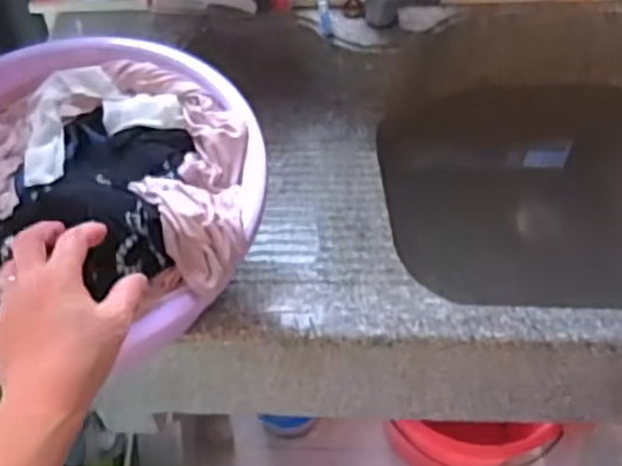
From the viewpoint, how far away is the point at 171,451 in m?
1.376

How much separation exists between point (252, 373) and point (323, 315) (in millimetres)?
131

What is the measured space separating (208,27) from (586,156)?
70.7cm

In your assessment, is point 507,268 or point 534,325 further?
point 507,268

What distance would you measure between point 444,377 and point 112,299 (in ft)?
1.606

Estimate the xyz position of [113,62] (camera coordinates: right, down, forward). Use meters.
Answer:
(-0.219, -0.189, 0.779)

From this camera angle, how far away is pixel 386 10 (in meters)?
1.012

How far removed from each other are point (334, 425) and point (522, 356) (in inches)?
29.12

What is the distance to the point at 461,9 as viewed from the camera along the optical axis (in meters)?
1.057

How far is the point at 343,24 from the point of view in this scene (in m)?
1.037

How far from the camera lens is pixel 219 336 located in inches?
30.57

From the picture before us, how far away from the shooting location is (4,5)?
107.5 centimetres

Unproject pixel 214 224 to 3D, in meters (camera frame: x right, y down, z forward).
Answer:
(-0.081, -0.009, 0.600)

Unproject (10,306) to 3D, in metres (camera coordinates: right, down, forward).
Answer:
(-0.199, 0.047, 0.475)

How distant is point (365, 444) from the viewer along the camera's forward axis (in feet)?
4.870

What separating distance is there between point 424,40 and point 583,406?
0.684m

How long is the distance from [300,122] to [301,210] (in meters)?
0.206

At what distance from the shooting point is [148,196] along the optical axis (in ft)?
2.033

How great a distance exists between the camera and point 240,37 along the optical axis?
110.3 cm
